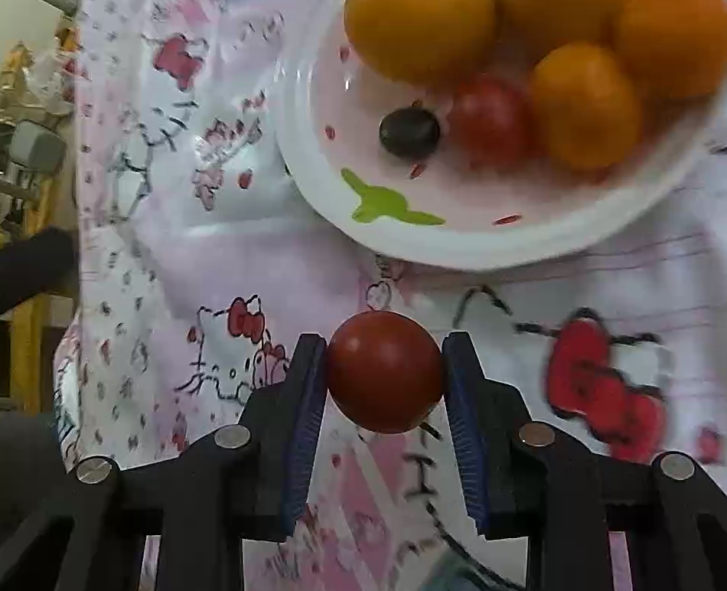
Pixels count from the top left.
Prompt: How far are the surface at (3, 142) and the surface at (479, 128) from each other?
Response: 90.6 inches.

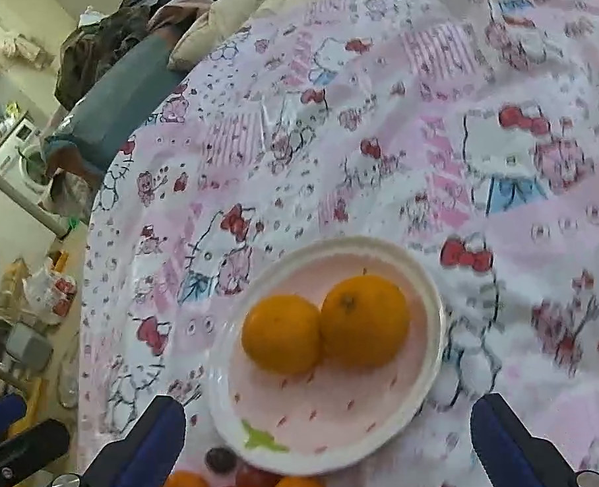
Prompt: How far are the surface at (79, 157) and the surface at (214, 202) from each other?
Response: 9.7 inches.

